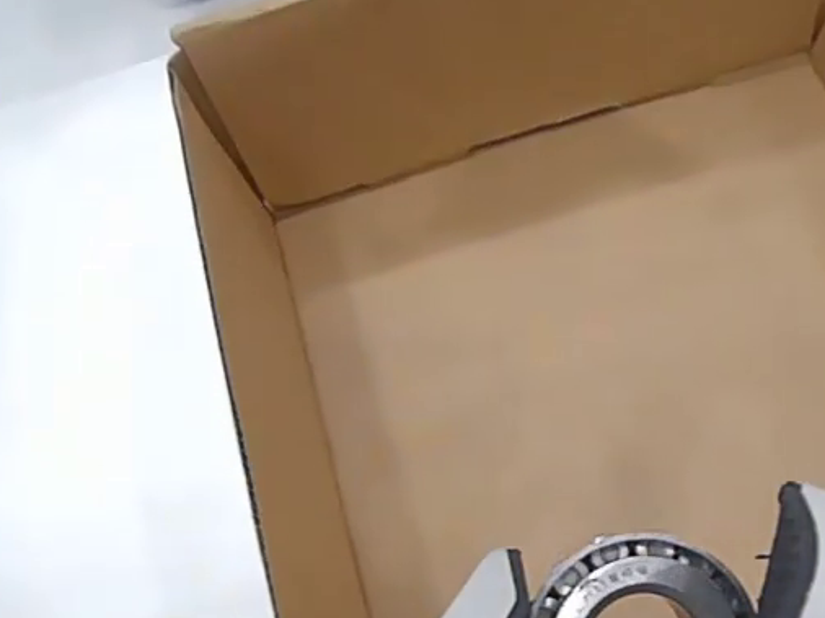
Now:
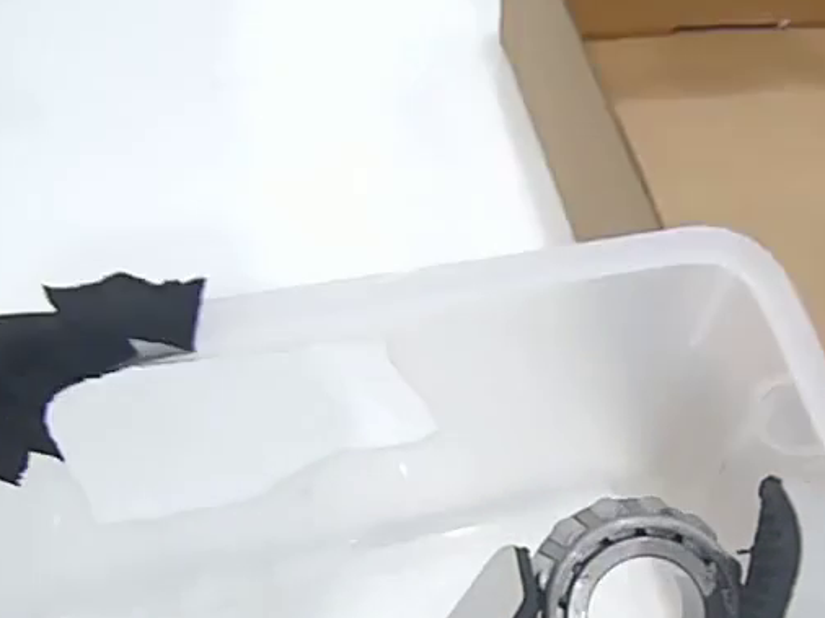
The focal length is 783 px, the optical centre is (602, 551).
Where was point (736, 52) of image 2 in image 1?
[554, 160]
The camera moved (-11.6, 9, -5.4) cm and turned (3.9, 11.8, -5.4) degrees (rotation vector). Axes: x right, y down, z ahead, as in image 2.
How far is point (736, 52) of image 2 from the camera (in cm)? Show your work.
In image 1: (554, 160)
Lens distortion: too large to triangulate
Estimated depth ≈ 32.1 cm
